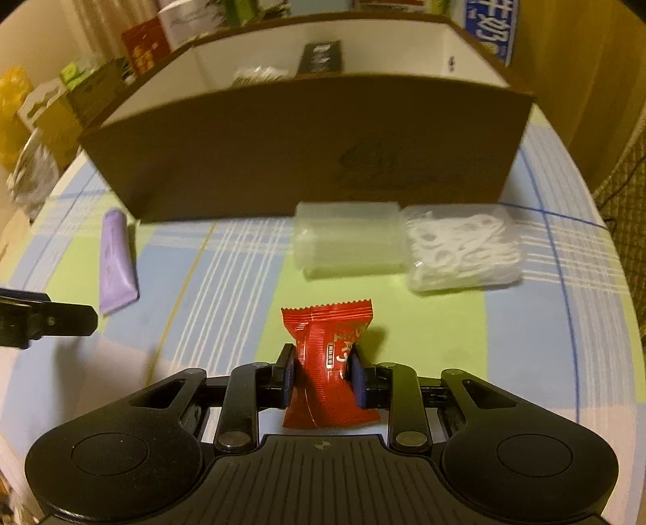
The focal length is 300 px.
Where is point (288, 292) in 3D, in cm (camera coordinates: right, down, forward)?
(-2.3, 0.9, 20.8)

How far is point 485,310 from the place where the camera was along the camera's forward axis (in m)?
0.182

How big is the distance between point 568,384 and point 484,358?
7.1 cm

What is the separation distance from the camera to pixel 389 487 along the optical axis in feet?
0.142

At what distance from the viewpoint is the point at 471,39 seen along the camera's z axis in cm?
18.7

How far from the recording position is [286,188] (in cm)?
21.4

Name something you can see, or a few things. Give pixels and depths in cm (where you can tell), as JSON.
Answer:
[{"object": "clear plastic container", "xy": [349, 242]}, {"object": "red candy wrapper", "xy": [329, 366], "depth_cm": 12.4}, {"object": "brown box", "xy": [315, 150], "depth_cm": 18.1}]

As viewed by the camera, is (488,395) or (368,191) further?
(368,191)

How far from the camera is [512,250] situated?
0.174 metres

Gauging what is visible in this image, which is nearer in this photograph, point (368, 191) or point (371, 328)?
point (371, 328)

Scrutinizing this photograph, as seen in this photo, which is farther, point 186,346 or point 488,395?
point 186,346

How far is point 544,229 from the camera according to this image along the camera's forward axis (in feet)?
0.684

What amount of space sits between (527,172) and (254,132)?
264mm

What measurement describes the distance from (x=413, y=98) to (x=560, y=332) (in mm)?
184

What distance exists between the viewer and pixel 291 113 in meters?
0.158

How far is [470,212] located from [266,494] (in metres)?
0.211

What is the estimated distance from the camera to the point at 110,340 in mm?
201

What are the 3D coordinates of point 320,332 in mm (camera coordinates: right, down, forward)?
(-1, 24, 136)
